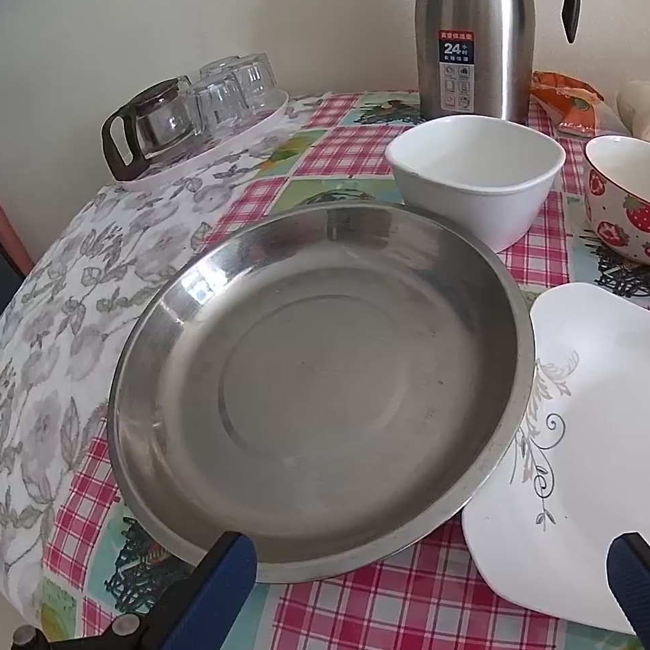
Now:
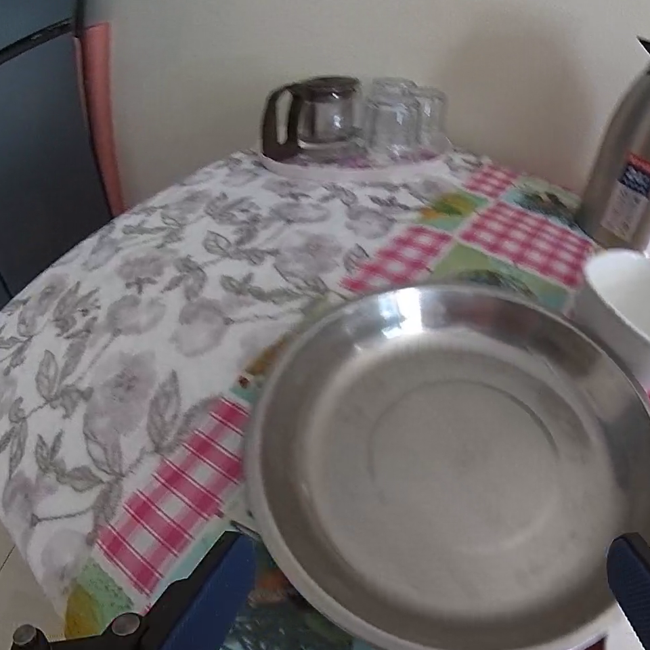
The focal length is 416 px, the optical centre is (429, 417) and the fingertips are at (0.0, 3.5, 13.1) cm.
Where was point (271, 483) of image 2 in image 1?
[133, 462]
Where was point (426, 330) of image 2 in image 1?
[252, 270]
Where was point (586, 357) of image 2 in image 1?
[402, 230]
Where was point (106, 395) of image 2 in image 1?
[31, 441]
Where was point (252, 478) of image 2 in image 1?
[118, 463]
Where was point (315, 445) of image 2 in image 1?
[172, 413]
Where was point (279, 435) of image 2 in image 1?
[138, 418]
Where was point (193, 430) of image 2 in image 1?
[91, 438]
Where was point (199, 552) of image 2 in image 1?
[109, 539]
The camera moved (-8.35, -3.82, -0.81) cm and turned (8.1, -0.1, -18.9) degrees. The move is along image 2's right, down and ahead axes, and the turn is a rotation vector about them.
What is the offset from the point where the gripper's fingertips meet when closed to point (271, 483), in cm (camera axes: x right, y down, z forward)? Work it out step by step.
Same point in image 1: (133, 462)
Lens distortion: too large to triangulate
Depth ≈ 18.5 cm
Right of the camera ≈ -7.4 cm
Down from the camera ≈ 3.1 cm
Offset = (right, down, depth) - fingertips = (-7.4, 3.1, 18.5) - (0.0, 3.5, 13.1) = (-7.4, -0.4, 5.4) cm
Would the fingertips close on that exact spot? no
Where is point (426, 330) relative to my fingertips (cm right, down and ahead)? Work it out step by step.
Same point in image 1: (252, 270)
Lens distortion: too large to triangulate
Depth ≈ 28.0 cm
Right of the camera = (x - centre x) × depth / focal length = (426 - 429) × 28.0 / 416 = -0.2 cm
Down from the camera = (y - centre y) × depth / focal length = (330 - 417) × 28.0 / 416 = -5.9 cm
Offset = (right, down, depth) - fingertips = (-0.2, -5.9, 28.0) - (0.0, 3.5, 13.1) = (-0.2, -9.4, 14.9) cm
Would the fingertips close on that exact spot? no
